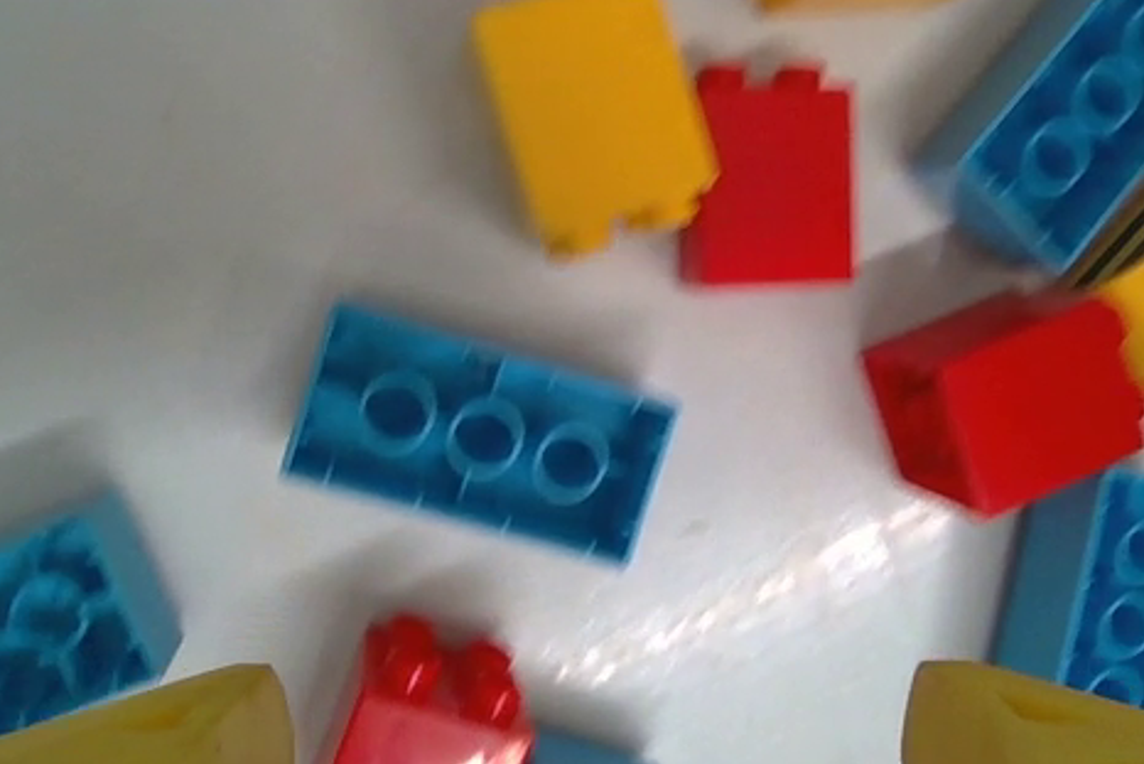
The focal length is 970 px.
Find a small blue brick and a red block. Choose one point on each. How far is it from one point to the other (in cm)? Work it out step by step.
Small blue brick: pixel (435, 418), depth: about 17.6 cm
Red block: pixel (1007, 399), depth: about 17.8 cm
Gap in the image plane: about 10.5 cm
Depth gap = 17.8 - 17.6 = 0.2 cm
Distance = sqrt(gap in the image plane^2 + depth gap^2) = sqrt(10.5^2 + 0.2^2) = 10.5 cm
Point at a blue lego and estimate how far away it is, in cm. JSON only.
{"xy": [52, 615], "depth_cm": 16.3}
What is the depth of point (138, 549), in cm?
17.8
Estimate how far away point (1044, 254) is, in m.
0.186
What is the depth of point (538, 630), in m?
0.198
